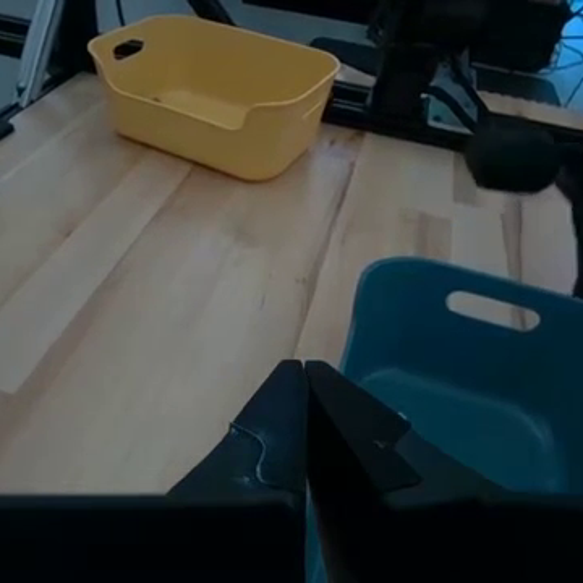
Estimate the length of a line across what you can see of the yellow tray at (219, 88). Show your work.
Actual span ≈ 21.1 cm
Edges: (90, 51), (316, 126)
Span in the image = sqrt((316 - 90)^2 + (126 - 51)^2) = 238 px
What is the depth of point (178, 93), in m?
0.56
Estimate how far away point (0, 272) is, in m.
0.35
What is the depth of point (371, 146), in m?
0.53
